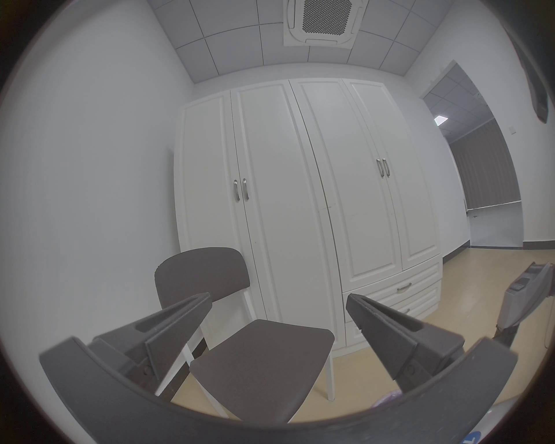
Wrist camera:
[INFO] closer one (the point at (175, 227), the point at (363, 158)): the point at (363, 158)
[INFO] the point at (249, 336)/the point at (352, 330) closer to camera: the point at (249, 336)
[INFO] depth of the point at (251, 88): 0.775 m
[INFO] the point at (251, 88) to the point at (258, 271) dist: 1.135 m
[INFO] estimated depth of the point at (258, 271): 0.702 m
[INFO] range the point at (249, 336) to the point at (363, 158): 1.021 m
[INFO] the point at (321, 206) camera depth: 0.717 m
